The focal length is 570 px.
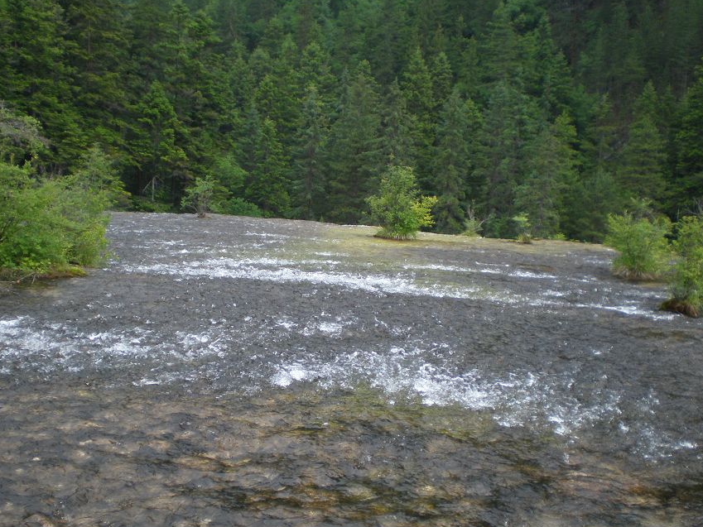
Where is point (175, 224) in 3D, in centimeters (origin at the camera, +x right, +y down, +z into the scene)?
(-801, -176, 2589)

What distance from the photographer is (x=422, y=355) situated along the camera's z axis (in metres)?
8.97

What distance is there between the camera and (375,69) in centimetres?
7564

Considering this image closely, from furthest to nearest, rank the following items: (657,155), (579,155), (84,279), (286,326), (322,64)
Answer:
(322,64) → (579,155) → (657,155) → (84,279) → (286,326)

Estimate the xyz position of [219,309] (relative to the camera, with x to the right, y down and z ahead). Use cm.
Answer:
(-247, 87, 1067)

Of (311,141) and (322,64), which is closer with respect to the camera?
(311,141)

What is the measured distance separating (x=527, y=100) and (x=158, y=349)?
62.0m

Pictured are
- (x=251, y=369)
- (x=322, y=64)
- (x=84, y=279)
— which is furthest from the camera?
(x=322, y=64)

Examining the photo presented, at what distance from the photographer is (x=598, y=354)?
373 inches

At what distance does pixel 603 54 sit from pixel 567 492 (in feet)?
258

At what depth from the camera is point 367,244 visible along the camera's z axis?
74.4 ft

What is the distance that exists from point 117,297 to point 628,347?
9355 millimetres

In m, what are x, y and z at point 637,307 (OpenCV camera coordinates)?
(6.44, 1.00, 13.16)

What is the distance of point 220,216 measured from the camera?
31723 millimetres

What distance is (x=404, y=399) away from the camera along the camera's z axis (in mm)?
7236

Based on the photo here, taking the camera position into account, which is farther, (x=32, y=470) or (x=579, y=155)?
(x=579, y=155)

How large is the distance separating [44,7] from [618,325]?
4212cm

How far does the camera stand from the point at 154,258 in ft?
52.2

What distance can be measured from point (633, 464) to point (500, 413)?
60.8 inches

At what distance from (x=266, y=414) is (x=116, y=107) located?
45257 mm

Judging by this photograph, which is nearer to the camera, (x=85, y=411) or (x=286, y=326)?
(x=85, y=411)

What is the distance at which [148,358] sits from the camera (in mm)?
7876

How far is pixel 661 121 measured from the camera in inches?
2216
